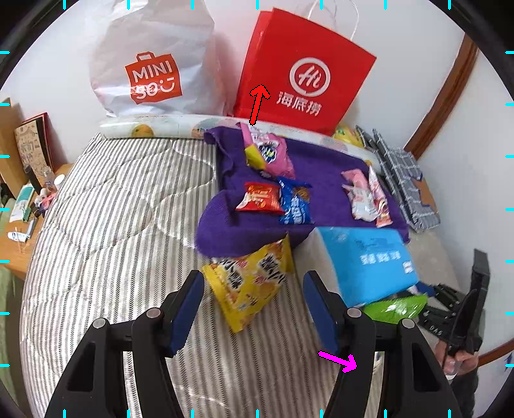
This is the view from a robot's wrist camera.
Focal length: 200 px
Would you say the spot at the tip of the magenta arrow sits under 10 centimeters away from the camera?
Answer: yes
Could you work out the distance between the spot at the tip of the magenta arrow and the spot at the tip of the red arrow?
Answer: 40 centimeters
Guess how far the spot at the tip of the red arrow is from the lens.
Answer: 31 centimeters
